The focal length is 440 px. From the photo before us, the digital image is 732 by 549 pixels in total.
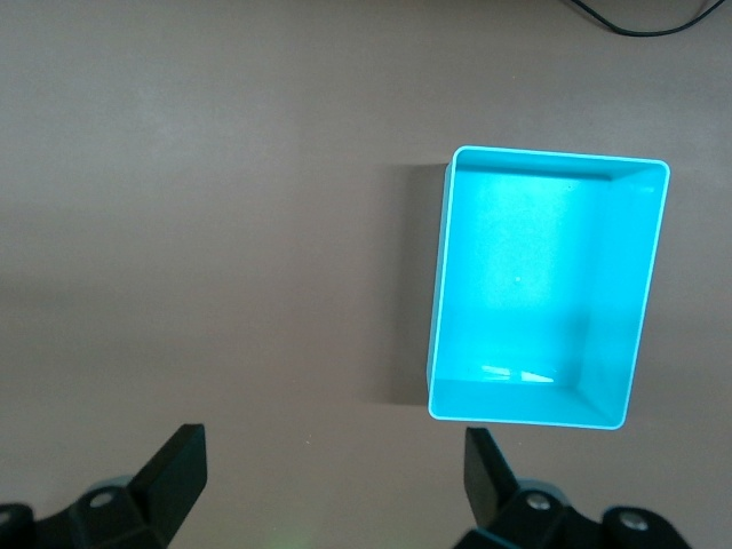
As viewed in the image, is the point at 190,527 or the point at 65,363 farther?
the point at 190,527

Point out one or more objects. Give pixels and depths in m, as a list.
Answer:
- turquoise bin (544,286): 0.617 m

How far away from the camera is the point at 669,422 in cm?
64.9

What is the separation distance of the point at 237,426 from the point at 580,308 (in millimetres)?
525

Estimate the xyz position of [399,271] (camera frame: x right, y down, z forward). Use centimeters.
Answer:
(4.3, -0.6, 61.1)

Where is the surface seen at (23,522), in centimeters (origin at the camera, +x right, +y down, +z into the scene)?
(-8.2, 5.9, 10.5)

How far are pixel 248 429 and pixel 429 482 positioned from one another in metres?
0.28

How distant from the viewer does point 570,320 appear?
62.6 centimetres

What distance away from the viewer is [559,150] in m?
0.58

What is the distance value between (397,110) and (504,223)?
20.8 cm

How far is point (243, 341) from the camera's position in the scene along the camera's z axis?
0.63 metres

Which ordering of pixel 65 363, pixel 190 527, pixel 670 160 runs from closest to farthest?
pixel 670 160 → pixel 65 363 → pixel 190 527

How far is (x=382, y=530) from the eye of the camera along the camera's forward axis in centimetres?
68.1

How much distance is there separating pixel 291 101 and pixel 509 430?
0.56m

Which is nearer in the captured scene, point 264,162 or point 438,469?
point 264,162

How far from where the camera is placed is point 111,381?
2.097 feet

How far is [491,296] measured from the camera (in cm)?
61.9

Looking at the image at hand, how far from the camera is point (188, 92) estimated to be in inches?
22.46
